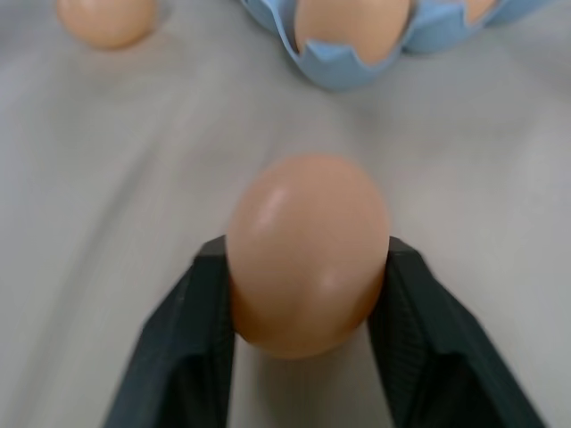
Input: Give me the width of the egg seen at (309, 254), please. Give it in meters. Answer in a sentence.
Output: The estimated width of the egg seen at (309, 254) is 0.033 m.
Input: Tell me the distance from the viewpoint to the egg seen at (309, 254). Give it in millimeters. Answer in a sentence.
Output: Relative to the camera, the egg seen at (309, 254) sits at a depth of 69 mm.
